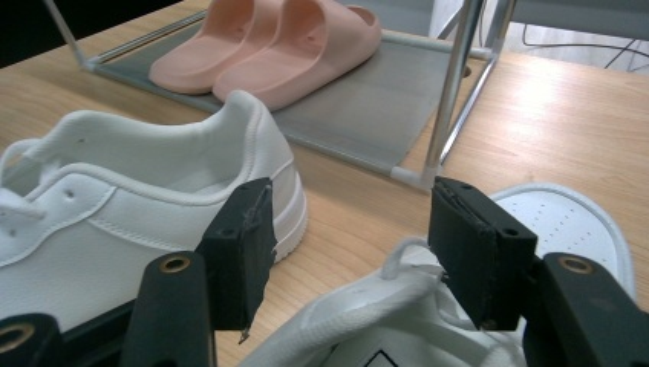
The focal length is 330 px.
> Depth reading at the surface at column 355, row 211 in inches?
10.1
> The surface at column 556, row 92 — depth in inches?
14.2
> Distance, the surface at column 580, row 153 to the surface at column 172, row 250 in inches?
13.2
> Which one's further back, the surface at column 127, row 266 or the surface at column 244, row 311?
surface at column 127, row 266
